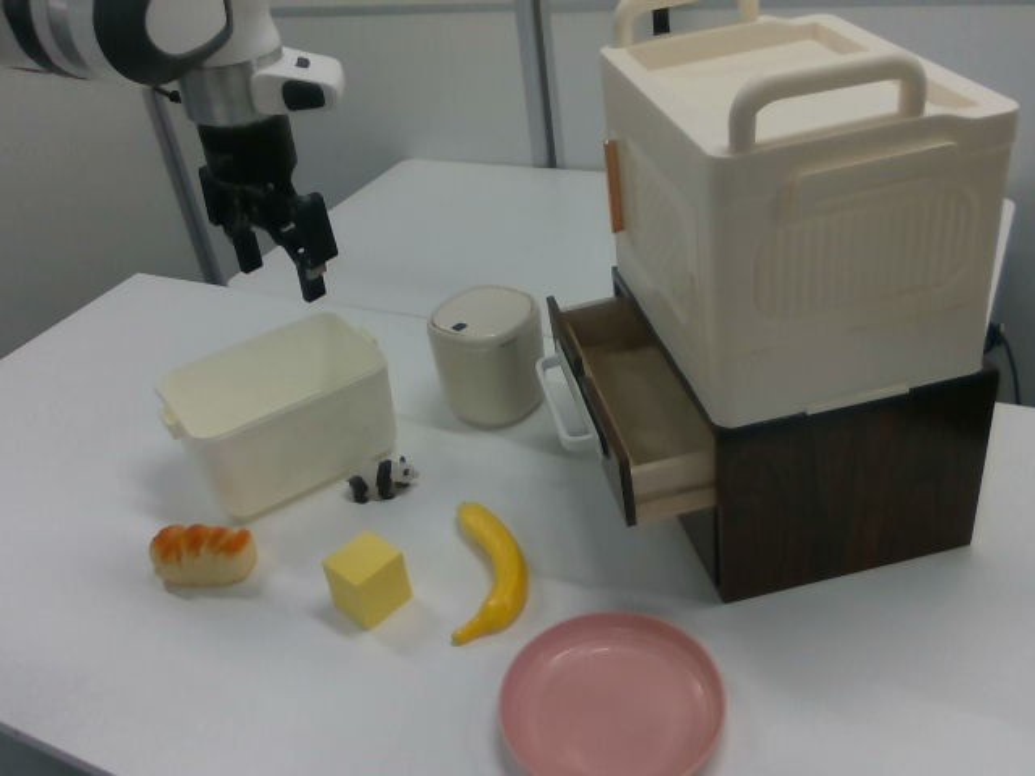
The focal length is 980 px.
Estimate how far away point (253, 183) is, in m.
0.818
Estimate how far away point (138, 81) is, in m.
0.687
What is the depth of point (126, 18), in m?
0.652
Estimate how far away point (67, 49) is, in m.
0.675
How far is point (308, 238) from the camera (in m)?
0.828
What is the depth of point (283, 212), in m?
0.840
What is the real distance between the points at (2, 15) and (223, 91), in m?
0.156
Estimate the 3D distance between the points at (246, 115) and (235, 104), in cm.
1.2
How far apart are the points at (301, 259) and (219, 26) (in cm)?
21.0
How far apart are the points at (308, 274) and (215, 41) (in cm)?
21.8
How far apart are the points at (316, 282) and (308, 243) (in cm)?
5.0
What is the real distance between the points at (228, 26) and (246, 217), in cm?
19.5
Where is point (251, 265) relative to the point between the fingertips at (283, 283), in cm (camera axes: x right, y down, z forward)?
-3.5, -1.9, 1.9
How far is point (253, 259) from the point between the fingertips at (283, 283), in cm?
4.6
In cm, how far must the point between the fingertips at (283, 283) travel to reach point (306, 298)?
4.8
